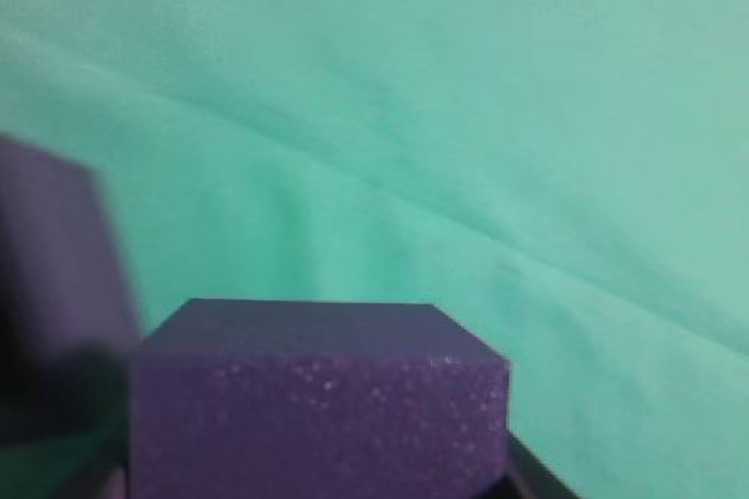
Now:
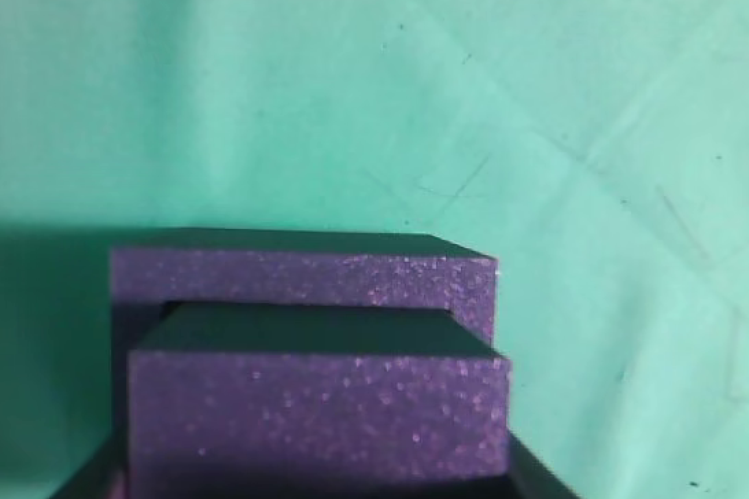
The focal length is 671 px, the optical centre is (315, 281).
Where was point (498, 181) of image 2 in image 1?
[157, 141]
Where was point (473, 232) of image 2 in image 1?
[151, 188]
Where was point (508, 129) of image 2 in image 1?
[149, 96]
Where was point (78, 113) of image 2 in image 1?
out of view
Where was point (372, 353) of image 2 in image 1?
moved
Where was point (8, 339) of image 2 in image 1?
out of view
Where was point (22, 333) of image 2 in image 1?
out of view
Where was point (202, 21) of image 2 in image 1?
out of view
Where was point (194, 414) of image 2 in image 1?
moved
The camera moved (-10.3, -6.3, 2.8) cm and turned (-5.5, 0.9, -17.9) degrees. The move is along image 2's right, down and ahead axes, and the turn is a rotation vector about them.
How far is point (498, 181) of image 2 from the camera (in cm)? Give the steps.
Match in image 1: (157, 141)
Lens distortion: small
Without the rotation = (157, 141) rotated by (5.5, -0.9, 17.9) degrees = (204, 27)
Shift in x = 204 - 498 = -294 px
Pixels from centre = 204 - 315 = -111 px
Depth = (focal length * move right - pixels from centre * move ahead) / shift = (671 * (-10.3) - (-111) * 2.8) / (-294) = (-6911.3 - (-310.8)) / (-294) = -6600.5 / (-294) = 22.5 cm
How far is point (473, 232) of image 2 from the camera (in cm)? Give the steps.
Match in image 1: (151, 188)
Lens distortion: small
Without the rotation = (151, 188) rotated by (5.5, -0.9, 17.9) degrees = (184, 73)
Shift in x = 184 - 473 = -289 px
Pixels from centre = 184 - 315 = -131 px
Depth = (focal length * move right - pixels from centre * move ahead) / shift = (671 * (-10.3) - (-131) * 2.8) / (-289) = (-6911.3 - (-366.8)) / (-289) = -6544.5 / (-289) = 22.6 cm
